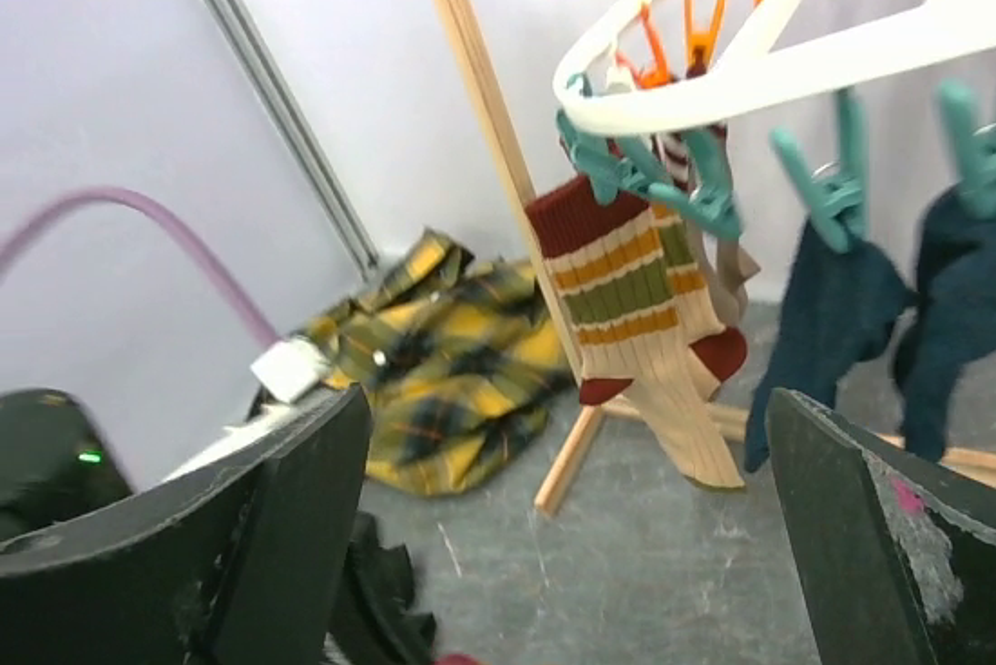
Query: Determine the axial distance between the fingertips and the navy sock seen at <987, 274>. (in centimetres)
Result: 6.9 centimetres forward.
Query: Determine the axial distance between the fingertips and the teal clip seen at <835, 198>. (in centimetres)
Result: 10.7 centimetres forward.
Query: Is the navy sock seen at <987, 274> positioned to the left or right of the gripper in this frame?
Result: Right, as far as I can tell.
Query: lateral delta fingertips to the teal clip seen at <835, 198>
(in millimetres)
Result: 93 millimetres right or so.
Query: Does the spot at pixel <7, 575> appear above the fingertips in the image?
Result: No.
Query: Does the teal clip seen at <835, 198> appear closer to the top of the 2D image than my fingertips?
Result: Yes.
